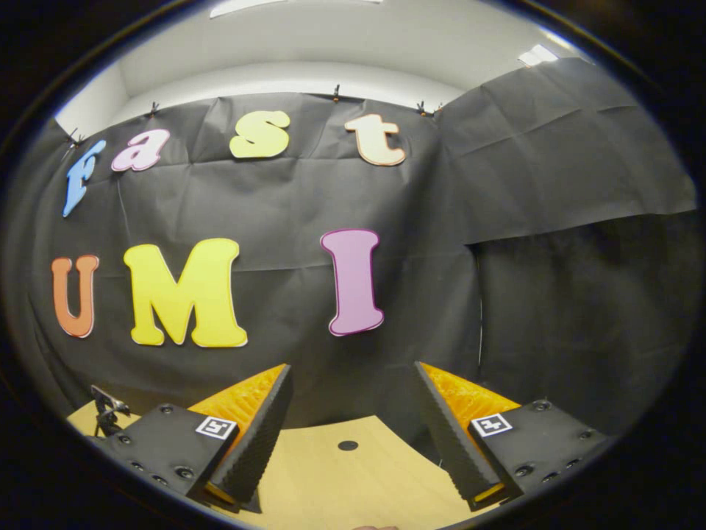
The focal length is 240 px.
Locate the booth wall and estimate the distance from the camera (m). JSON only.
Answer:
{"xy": [290, 199], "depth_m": 0.630}

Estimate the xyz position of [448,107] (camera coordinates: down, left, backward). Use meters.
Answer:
(-0.781, -0.415, -0.744)

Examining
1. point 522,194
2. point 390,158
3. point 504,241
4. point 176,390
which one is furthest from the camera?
point 390,158

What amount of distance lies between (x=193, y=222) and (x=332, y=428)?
775mm

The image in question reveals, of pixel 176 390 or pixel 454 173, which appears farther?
pixel 454 173

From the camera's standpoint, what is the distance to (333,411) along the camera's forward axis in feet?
1.891

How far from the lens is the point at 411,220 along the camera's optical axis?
2.328 feet

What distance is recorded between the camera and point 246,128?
61.9 centimetres

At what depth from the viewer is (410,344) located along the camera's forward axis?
0.654m

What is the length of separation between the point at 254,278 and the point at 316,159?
0.471 m

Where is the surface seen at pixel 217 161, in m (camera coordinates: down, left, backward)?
(-0.366, 0.416, -0.575)

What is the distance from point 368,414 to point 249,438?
0.728 metres

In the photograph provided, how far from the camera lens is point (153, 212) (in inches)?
18.41

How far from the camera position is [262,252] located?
0.561m

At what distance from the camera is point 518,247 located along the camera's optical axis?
59.7 cm

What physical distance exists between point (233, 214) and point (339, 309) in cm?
40.1

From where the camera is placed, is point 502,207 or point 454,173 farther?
point 454,173

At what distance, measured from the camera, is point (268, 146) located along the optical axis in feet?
2.111
